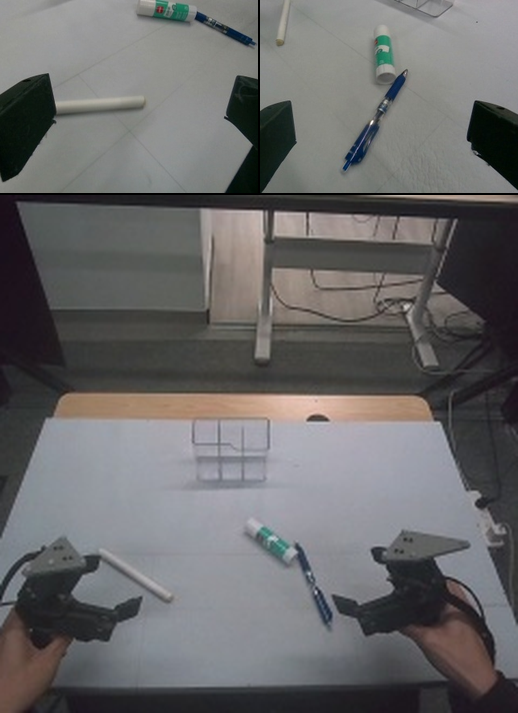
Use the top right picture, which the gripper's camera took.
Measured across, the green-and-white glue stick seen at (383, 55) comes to 2.4 centimetres.
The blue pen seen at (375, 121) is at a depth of 19.7 centimetres.
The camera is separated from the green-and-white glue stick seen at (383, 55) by 23.1 centimetres.
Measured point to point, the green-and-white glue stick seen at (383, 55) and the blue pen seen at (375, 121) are 9.0 centimetres apart.
